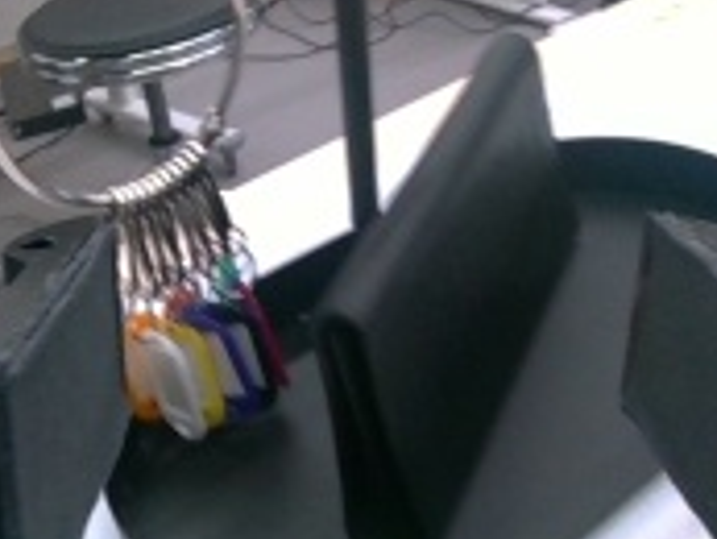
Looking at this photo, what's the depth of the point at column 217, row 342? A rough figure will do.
31 cm.
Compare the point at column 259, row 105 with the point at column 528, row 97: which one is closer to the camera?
The point at column 528, row 97.
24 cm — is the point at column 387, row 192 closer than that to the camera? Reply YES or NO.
NO.
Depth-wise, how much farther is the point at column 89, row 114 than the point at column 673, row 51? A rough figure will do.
156 cm.
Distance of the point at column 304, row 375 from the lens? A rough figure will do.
36 cm.
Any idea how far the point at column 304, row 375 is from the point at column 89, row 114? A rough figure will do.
193 cm.
